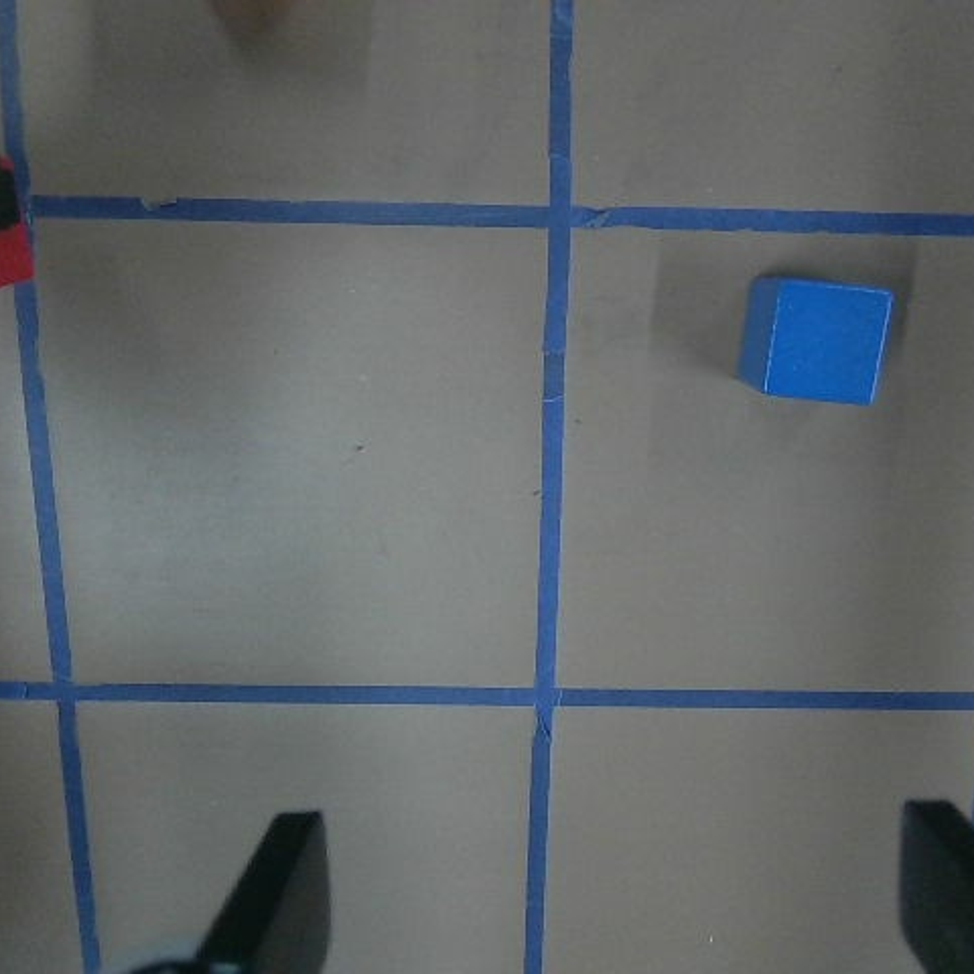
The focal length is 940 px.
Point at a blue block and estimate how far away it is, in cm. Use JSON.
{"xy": [814, 333], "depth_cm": 40.1}
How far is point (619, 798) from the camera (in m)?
0.506
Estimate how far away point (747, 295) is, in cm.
44.6
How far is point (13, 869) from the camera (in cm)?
50.8
